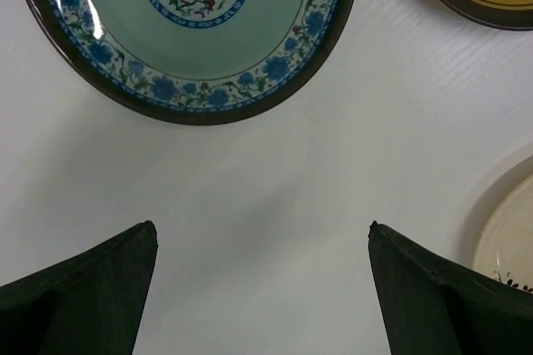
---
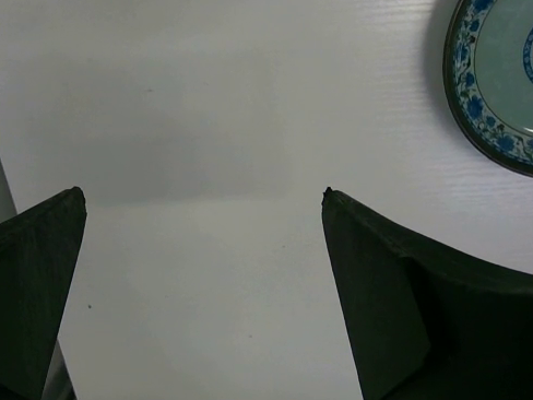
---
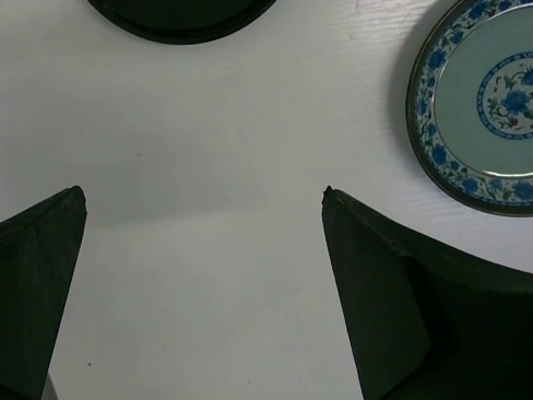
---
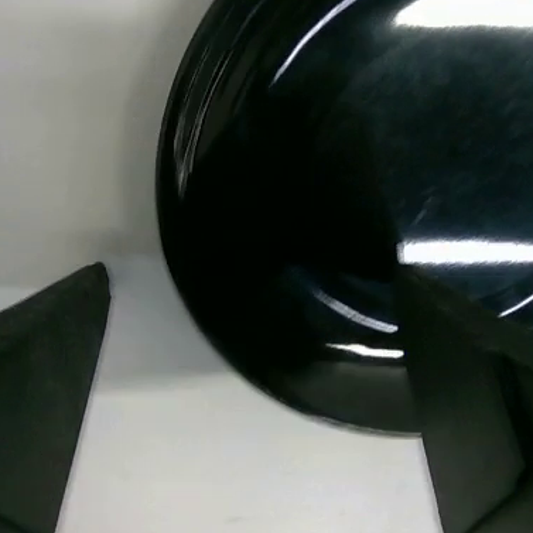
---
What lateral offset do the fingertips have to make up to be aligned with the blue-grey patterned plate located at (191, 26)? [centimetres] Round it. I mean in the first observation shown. Maybe 4cm left.
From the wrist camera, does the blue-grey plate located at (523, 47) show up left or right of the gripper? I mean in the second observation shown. For the blue-grey plate located at (523, 47), it's right.
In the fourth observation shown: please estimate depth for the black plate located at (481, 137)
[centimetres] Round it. Maybe 13cm.
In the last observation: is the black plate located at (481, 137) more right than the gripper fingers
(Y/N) Y
